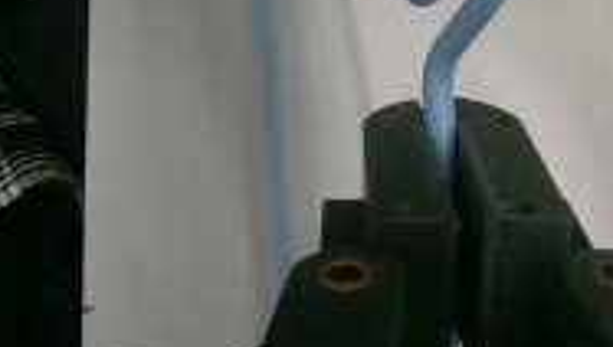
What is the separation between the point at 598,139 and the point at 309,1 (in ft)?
0.38

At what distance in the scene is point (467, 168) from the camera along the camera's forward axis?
0.09 m

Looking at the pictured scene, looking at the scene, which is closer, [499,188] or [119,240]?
[499,188]

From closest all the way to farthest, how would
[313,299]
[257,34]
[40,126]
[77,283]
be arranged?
[313,299] < [257,34] < [77,283] < [40,126]

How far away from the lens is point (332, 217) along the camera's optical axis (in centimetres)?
9.3

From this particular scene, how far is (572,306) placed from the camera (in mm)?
71

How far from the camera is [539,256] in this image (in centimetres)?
7.7

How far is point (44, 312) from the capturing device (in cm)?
28.8

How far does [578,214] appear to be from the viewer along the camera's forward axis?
22.1 centimetres

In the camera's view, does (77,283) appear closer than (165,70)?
No

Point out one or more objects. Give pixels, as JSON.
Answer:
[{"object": "wire", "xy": [463, 34]}]

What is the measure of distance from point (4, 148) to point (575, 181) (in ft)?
0.74

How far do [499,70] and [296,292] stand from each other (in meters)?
0.19

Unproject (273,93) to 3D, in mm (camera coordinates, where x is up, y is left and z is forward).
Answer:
(29, 11, 253)

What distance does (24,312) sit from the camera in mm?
289

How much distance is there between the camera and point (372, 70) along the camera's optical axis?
250 mm

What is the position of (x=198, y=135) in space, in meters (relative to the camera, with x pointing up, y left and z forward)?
(0.013, 0.037, 0.252)
